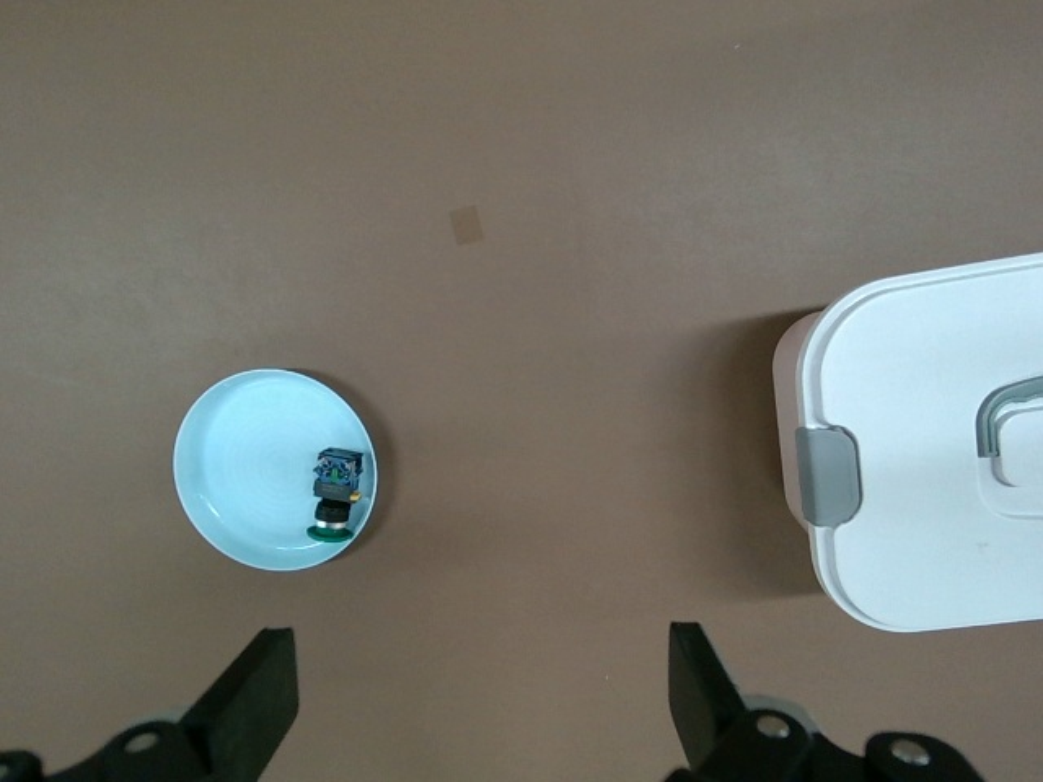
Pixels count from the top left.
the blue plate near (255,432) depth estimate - 57 cm
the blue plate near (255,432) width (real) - 18 cm
